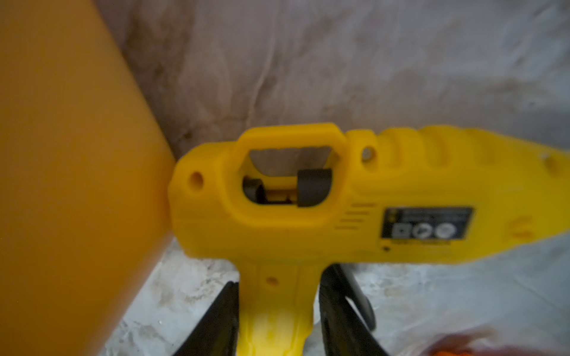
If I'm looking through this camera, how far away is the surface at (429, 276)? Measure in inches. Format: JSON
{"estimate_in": 3.6}
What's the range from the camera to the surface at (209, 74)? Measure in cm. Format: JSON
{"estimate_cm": 6.6}
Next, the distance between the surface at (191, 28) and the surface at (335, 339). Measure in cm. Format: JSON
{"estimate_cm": 10.6}
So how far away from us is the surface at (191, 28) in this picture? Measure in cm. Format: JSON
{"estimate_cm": 6.1}
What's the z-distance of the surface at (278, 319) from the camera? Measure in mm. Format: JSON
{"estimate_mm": 71}
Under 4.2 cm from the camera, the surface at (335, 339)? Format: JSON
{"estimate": false}
